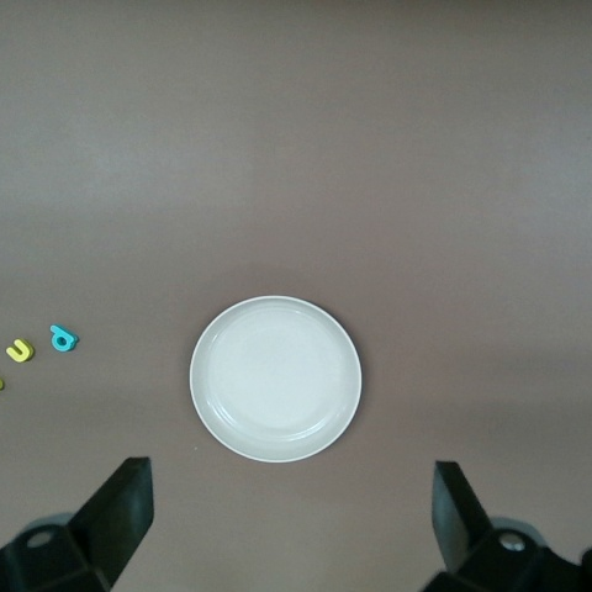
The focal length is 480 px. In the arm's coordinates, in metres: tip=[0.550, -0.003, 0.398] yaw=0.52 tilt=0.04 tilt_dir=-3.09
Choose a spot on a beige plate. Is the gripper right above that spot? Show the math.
Beige plate: pixel (275, 380)
Going straight down, the gripper lands at: (327, 317)
Gap right in the image: about -0.063 m
Gap up in the image: about -0.077 m
Image right, in the arm's axes = (cos(yaw), sin(yaw)) = (cos(0.52), sin(0.52)) = (0.868, 0.497)
Image up, in the arm's axes = (-sin(yaw), cos(yaw)) = (-0.497, 0.868)
Move = gap right * image right + gap up * image up = -0.063 * (0.868, 0.497) + (-0.077) * (-0.497, 0.868) = (-0.016, -0.098) m
Target = tip + move = (0.550, -0.003) + (-0.016, -0.098) = (0.534, -0.101) m
Distance to move = sqrt((-0.016)^2 + (-0.098)^2) = 0.099 m
Lined up (within 0.02 m)? 0.099 >= 0.02, so no
